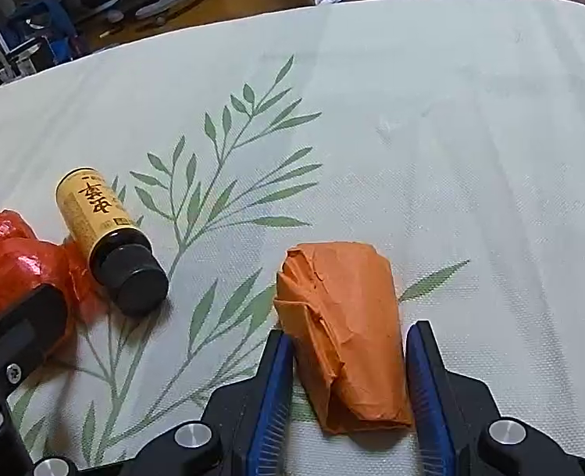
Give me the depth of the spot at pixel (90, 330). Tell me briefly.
The camera is 154 millimeters from the spot at pixel (90, 330).
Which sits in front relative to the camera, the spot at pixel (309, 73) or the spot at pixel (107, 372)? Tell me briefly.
The spot at pixel (107, 372) sits closer.
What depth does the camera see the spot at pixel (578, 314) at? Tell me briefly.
The camera is 115 millimeters from the spot at pixel (578, 314).
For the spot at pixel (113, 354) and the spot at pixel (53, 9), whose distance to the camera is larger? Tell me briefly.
The spot at pixel (53, 9) is further.
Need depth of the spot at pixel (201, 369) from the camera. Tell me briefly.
135 millimeters from the camera.
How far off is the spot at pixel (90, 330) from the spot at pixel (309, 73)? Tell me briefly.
Best guess: 150 millimeters.
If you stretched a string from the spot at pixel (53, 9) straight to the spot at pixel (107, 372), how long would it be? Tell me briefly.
The distance is about 1996 millimeters.
